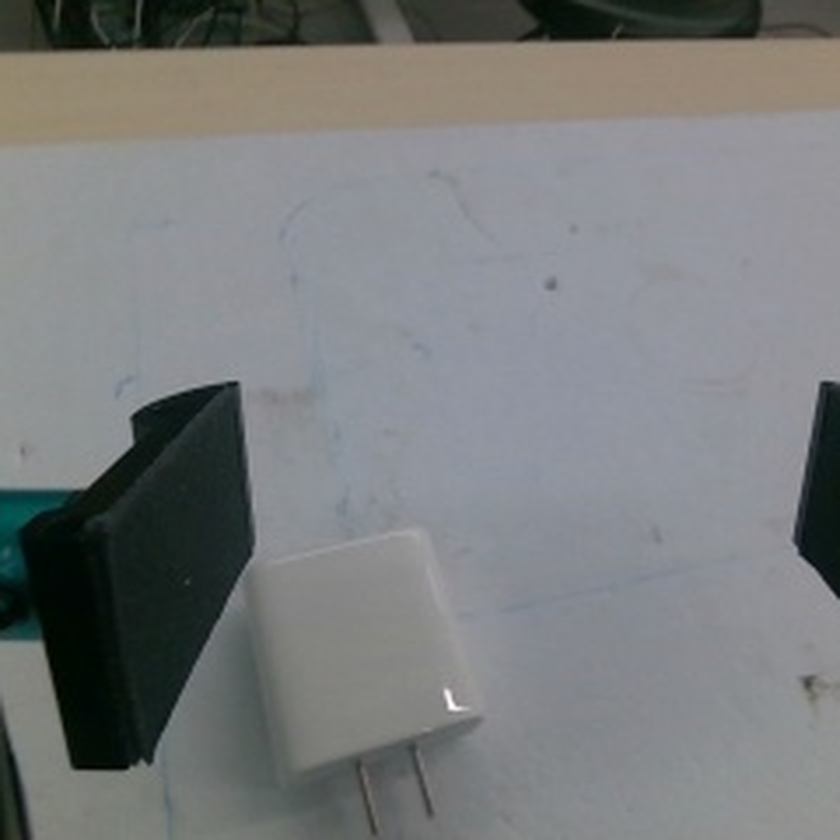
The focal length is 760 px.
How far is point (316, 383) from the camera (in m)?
0.244
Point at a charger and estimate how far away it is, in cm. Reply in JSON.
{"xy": [362, 670], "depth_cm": 17.1}
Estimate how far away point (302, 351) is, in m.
0.250
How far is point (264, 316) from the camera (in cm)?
25.5
